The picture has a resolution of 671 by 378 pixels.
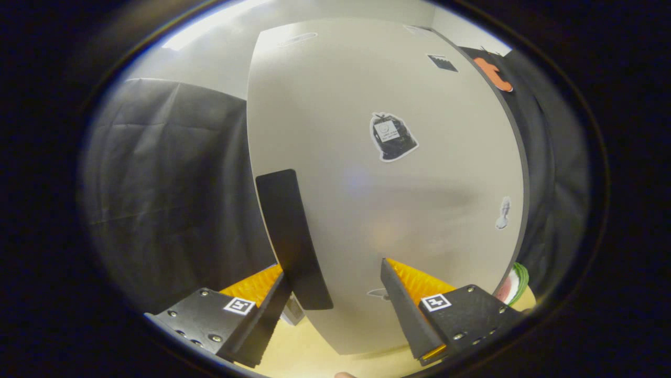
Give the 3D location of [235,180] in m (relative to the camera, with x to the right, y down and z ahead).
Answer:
(-0.532, -0.091, 0.754)

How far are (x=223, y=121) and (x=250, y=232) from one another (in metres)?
0.699

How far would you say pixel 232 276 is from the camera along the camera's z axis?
2.009 feet

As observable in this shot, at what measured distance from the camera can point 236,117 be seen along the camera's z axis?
2.482 ft

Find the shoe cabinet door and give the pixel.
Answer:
(398, 210)

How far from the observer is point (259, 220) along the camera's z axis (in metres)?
0.848

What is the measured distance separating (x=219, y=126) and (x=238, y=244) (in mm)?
697

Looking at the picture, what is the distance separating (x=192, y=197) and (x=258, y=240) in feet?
1.436

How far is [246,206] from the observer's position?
0.796 metres

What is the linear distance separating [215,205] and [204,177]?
0.155 m

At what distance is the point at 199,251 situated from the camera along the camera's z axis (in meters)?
0.507

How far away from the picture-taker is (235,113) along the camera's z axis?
2.453 feet

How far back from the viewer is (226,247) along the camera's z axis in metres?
0.641

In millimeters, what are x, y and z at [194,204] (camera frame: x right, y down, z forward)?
(-613, 41, 528)

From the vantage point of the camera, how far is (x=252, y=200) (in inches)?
32.83

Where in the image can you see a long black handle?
(291, 236)
